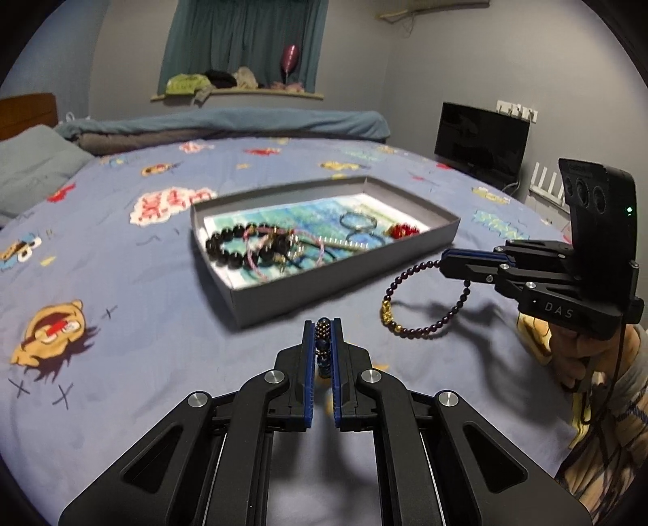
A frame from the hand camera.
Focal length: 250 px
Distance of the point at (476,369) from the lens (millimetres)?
~148 mm
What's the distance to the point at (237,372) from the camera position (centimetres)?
~13.5 cm
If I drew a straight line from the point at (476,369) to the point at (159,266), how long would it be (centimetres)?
~29.1 cm
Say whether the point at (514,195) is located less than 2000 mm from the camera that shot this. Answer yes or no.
yes
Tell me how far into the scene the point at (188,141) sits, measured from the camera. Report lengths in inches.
~34.4 in
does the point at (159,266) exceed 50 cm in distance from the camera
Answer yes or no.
no
